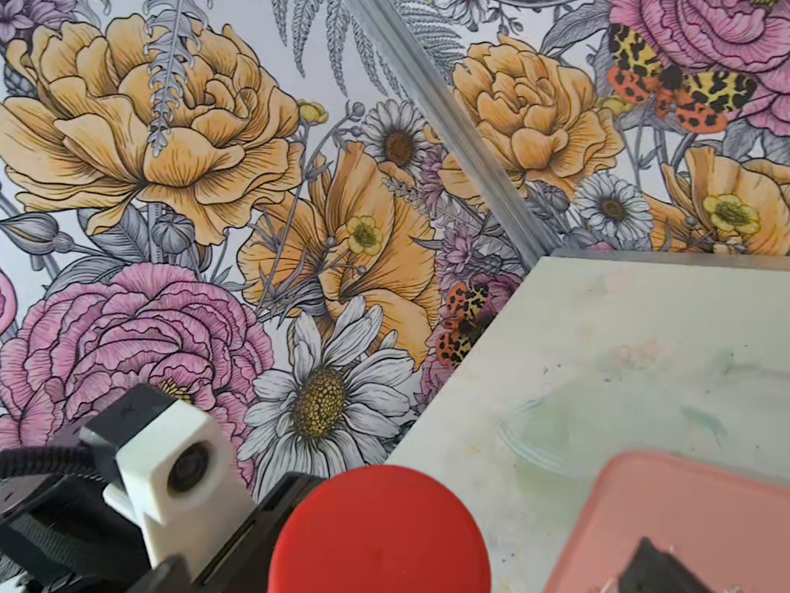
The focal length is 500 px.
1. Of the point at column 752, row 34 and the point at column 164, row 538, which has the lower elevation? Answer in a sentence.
The point at column 752, row 34 is lower.
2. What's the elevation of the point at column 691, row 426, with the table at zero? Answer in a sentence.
Its height is 0.000 m.
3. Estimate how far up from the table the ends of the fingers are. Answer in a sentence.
The tips are 0.376 m up.
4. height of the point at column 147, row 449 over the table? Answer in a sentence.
It's 0.398 m up.
